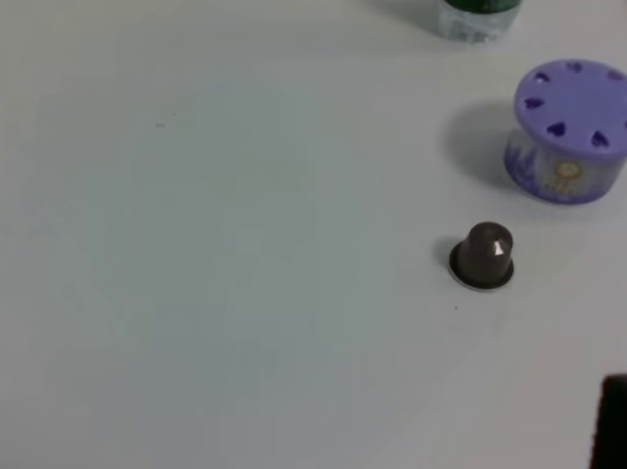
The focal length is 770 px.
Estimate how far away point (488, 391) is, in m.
0.389
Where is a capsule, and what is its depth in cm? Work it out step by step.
Location: (482, 257)
Edge pixels: (481, 223), (481, 288)
Apparent size = 288 - 223 = 65 px
Real size ≈ 3.6 cm
Depth = focal length · real size / apparent size = 770 · 3.6 / 65 = 42.6 cm
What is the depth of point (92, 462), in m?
0.373
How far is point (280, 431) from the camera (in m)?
0.379
